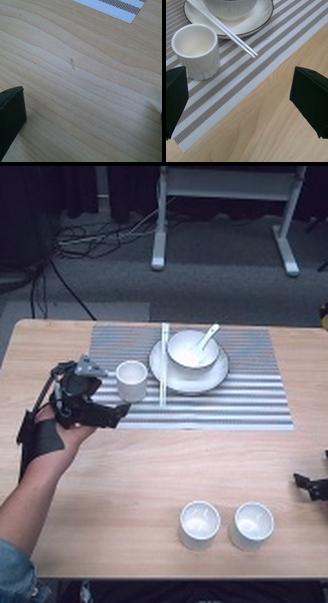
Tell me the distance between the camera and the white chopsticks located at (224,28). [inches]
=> about 10.0 in
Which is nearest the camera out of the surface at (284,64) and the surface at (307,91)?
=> the surface at (307,91)
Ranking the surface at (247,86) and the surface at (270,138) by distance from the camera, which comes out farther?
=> the surface at (247,86)
